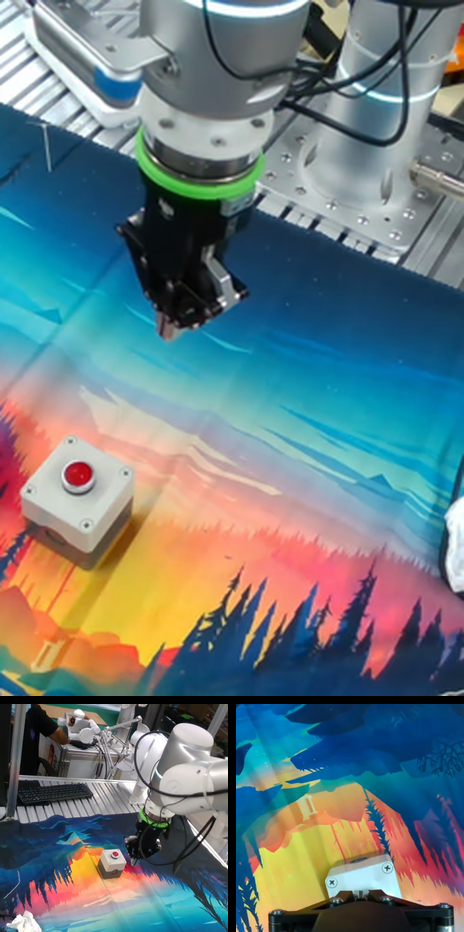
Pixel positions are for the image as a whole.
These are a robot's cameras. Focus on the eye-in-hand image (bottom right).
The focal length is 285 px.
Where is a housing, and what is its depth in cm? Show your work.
Position in the image: (362, 876)
Endpoints: (328, 873), (395, 874)
Apparent size = √((395 − 328)² + (874 − 873)²) = 67 px
Real size ≈ 7.5 cm
Distance from the camera = focal length × real size / apparent size = 285 × 7.5 / 67 = 31.9 cm
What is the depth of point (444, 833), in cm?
37.8
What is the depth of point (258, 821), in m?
0.376
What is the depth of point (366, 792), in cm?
37.5
